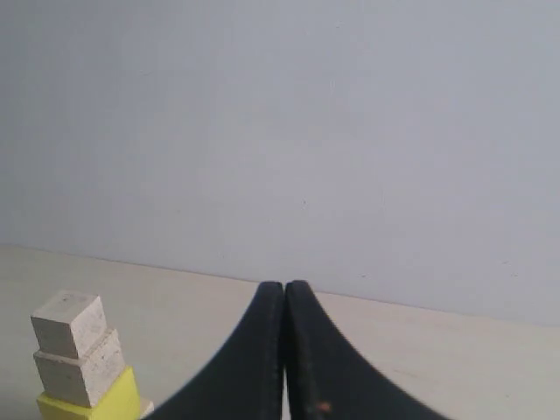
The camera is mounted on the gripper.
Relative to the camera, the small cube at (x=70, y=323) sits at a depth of 13.9 in.
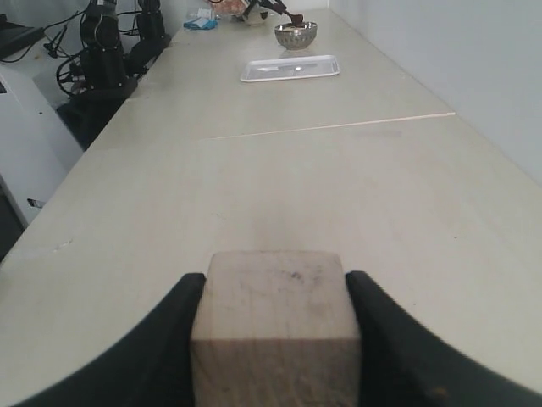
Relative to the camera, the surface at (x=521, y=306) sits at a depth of 15.5 in.
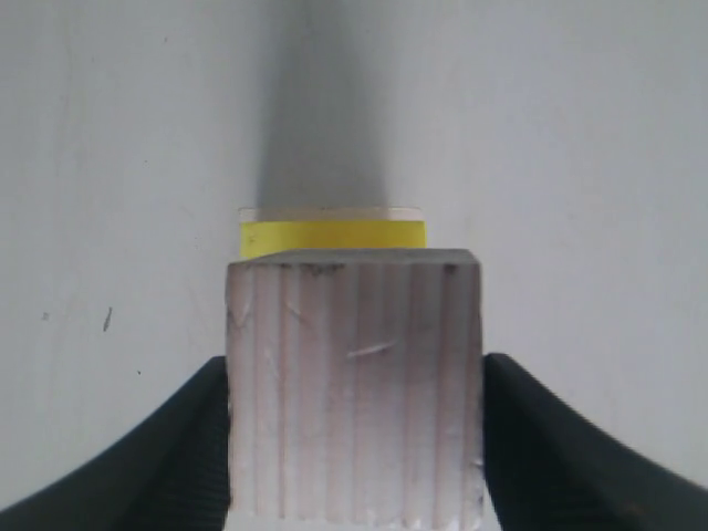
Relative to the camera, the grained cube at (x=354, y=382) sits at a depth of 4.0 in.
